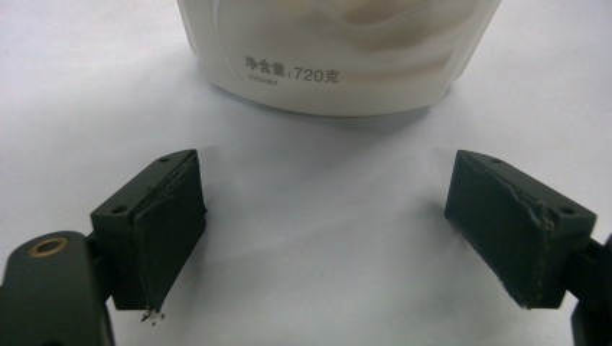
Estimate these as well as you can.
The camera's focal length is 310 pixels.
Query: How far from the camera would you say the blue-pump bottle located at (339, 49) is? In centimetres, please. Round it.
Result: 9 cm
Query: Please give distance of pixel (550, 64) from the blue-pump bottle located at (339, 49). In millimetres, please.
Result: 104 mm
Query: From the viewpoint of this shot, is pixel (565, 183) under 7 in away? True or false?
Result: true
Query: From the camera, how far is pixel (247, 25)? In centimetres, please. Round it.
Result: 9 cm
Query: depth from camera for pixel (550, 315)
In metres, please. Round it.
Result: 0.08 m
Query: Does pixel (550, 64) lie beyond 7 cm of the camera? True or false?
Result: true
